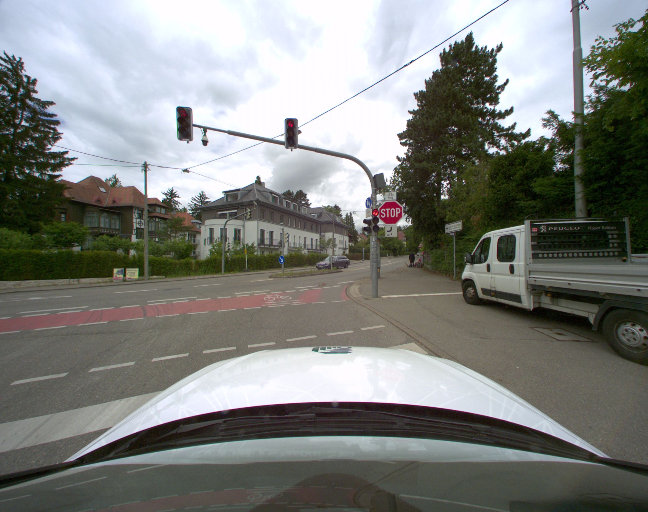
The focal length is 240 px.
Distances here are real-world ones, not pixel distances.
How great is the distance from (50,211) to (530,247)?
148ft

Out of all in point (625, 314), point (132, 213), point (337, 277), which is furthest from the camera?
point (132, 213)

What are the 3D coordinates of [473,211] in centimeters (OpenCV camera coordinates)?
(764, -222, 1274)

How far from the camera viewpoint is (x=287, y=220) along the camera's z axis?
42.9 metres

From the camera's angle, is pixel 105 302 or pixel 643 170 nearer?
pixel 643 170

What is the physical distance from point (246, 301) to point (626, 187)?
434 inches

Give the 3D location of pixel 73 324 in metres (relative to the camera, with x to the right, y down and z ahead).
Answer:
(-5.97, 1.62, 5.67)

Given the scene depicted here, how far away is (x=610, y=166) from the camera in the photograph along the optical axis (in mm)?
6128

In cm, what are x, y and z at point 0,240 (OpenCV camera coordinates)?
(-2884, -120, 2129)

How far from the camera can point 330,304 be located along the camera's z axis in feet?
25.6

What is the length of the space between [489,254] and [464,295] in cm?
177

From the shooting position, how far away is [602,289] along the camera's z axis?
3.63m

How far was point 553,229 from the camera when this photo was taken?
5090 millimetres

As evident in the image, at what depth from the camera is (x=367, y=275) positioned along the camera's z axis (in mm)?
18139

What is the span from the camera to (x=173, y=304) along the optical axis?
26.0ft

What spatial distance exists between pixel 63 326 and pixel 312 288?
312 inches

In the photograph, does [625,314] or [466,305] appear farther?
[466,305]

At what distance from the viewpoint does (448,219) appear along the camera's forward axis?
1411 cm

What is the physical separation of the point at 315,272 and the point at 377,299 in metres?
11.3

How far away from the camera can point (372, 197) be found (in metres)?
9.04

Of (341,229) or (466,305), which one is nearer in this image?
(466,305)

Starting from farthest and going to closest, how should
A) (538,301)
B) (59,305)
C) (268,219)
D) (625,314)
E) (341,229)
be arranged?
(341,229) → (268,219) → (59,305) → (538,301) → (625,314)

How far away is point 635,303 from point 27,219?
45.0m
